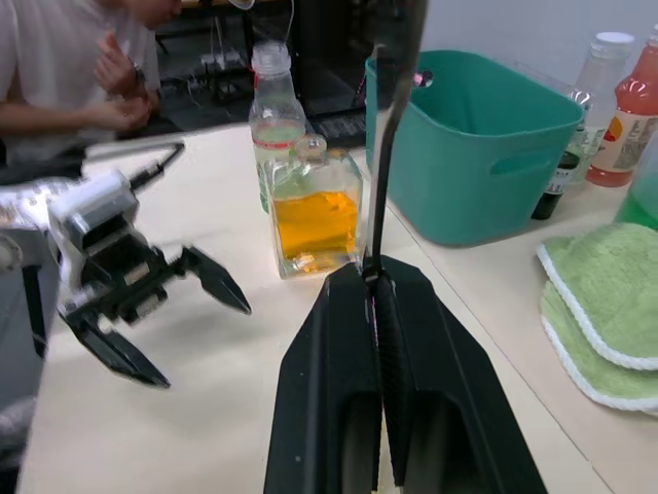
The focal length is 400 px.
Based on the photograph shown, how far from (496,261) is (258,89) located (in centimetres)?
32.7

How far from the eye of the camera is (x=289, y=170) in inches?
14.94

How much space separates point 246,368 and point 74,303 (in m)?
0.149

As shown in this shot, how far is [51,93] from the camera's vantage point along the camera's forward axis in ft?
3.016

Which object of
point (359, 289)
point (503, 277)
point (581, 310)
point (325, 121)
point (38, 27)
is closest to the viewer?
point (359, 289)

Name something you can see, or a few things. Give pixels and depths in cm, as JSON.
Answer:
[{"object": "person", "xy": [62, 62], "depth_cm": 90.1}]

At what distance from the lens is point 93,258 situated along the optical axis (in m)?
0.260

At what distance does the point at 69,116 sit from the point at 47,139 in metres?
0.075

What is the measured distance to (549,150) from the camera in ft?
1.332

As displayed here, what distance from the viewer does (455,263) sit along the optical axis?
459 millimetres

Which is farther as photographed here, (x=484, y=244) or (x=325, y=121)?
(x=325, y=121)

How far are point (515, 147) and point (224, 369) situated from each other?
13.24 inches

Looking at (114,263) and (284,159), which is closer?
(114,263)

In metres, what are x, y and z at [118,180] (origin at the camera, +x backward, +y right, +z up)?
(-0.252, -0.131, 0.039)

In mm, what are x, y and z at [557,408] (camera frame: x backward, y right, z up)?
(-330, 189, -136)

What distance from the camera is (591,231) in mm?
411

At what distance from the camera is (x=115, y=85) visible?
0.917 metres

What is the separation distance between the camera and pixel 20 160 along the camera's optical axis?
3.015ft
